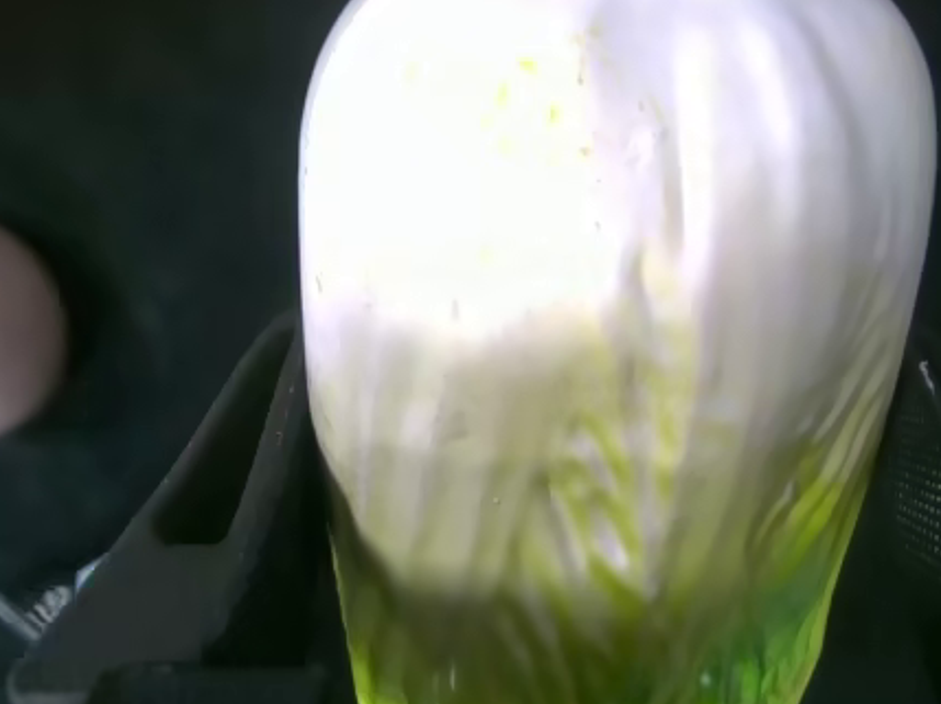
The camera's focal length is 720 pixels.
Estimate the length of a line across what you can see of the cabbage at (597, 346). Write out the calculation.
Actual size ≈ 7.6 cm
Opposite edges: (305, 346), (904, 346)
Apparent size = 904 - 305 = 599 px
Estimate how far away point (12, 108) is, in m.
0.196
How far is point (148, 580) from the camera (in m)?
0.073
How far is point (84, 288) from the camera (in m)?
0.209
